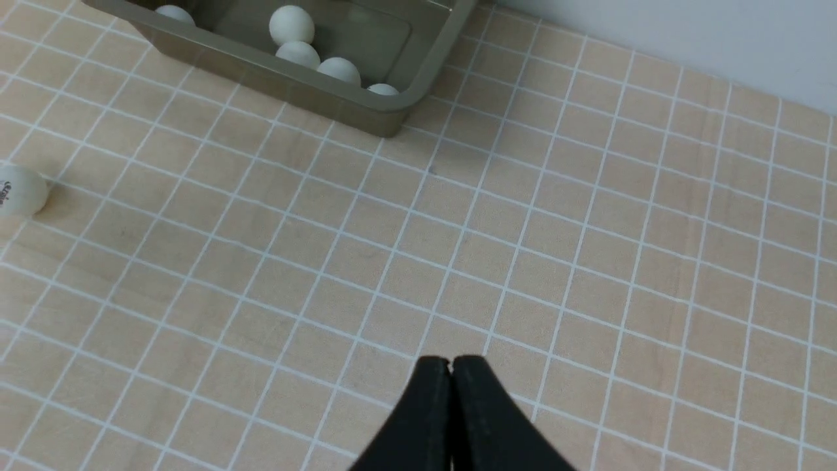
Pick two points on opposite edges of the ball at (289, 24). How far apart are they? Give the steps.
Real size ≈ 4.0 cm
Edges: (269, 26), (313, 23)
Size in pixels = √((313 - 269)² + (26 - 23)²) = 44 px
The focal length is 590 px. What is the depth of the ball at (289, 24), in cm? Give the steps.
Depth = focal length · real size / size in pixels = 590 · 4.0 / 44 = 53.6 cm
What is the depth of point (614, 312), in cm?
47.4
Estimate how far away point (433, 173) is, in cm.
51.8
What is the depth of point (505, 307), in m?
0.472
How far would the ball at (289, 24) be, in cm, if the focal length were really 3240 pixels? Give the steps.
Depth = focal length · real size / size in pixels = 3240 · 4.0 / 44 = 294.5 cm
